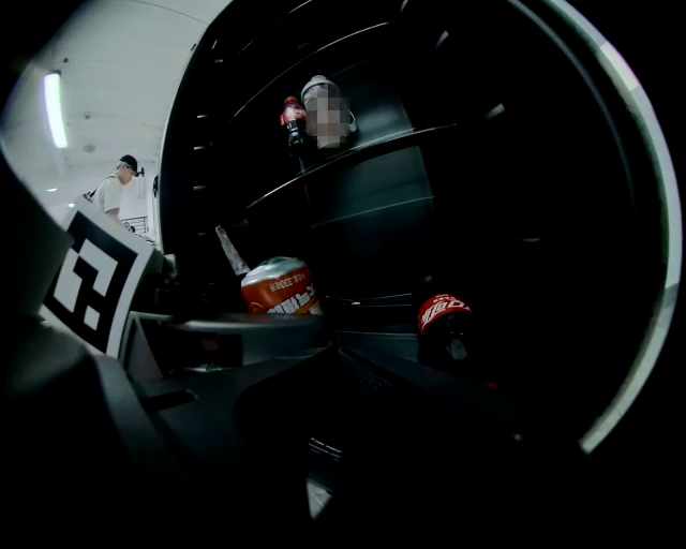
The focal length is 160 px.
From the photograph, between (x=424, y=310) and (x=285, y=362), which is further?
(x=424, y=310)

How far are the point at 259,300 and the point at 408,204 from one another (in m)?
0.297

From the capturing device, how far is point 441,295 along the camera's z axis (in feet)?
0.541

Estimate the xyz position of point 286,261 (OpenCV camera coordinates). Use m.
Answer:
(-0.045, -0.008, 0.124)

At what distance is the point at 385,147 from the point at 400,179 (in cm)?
23.0

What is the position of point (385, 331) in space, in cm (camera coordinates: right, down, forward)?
(6.7, 9.6, 24.4)

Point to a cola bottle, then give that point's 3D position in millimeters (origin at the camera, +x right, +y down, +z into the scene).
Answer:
[443, 318], at (91, 43, 131)

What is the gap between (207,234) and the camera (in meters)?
0.182

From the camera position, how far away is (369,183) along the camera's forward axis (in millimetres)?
308

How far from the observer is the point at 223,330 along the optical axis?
72 mm

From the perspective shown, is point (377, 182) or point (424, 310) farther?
point (377, 182)

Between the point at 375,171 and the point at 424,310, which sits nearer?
the point at 424,310

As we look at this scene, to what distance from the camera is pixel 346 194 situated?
0.333m

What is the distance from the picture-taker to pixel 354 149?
301 mm

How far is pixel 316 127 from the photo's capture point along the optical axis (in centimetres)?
25.7

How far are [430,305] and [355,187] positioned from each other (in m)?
0.278

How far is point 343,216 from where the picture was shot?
1.134 feet

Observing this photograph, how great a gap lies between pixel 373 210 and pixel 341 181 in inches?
3.97
